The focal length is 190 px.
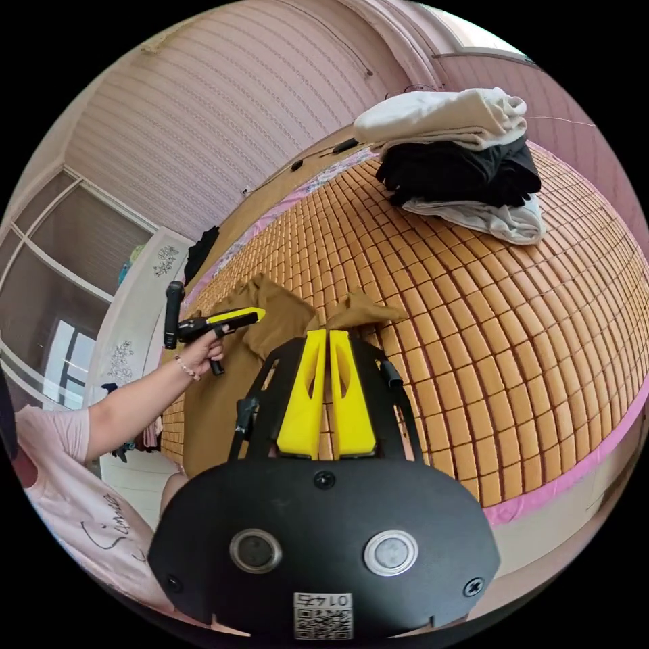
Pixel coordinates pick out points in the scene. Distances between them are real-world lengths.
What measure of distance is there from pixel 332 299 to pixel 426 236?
0.598 ft

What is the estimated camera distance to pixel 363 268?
29.5 cm

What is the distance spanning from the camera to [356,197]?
0.39 meters

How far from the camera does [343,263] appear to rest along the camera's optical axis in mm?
327

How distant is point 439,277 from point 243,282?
0.52 m

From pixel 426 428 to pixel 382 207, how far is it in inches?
15.05

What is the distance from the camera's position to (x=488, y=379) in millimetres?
148

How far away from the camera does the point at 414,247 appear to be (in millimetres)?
253

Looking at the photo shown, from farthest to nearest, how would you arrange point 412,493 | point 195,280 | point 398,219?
point 195,280 → point 398,219 → point 412,493

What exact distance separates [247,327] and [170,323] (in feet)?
0.57

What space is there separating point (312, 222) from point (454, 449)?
0.53 m

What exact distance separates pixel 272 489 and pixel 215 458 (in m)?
0.45

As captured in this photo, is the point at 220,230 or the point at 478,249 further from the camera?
the point at 220,230

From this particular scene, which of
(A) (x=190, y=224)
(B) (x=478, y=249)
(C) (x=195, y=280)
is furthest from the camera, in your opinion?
(A) (x=190, y=224)

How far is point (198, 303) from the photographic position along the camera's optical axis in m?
0.79

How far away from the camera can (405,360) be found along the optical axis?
20.8 cm

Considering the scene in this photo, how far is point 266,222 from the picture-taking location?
653 millimetres

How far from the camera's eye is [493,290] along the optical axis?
0.558 ft

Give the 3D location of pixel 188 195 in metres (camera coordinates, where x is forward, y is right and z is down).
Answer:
(1.095, -1.175, -1.151)

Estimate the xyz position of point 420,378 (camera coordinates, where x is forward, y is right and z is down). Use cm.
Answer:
(19.1, 10.3, 5.2)

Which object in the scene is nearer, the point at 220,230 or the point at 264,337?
the point at 264,337

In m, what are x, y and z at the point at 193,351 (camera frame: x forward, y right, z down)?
(0.307, -0.253, 0.039)

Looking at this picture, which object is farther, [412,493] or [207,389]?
[207,389]
